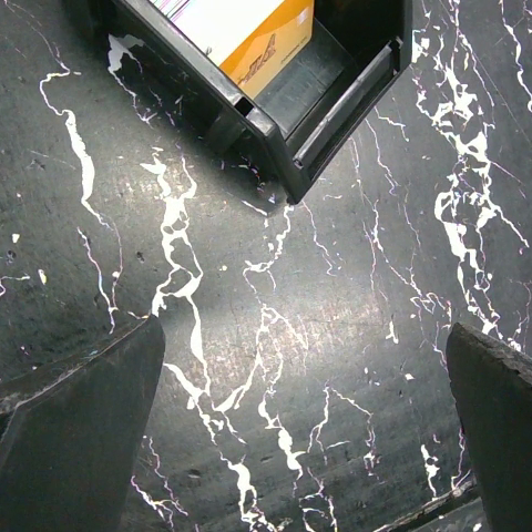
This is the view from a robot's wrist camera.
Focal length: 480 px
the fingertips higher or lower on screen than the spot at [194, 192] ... lower
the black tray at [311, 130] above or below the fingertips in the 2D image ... above
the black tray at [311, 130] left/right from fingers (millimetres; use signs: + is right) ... +4
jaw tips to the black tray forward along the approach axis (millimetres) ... 145
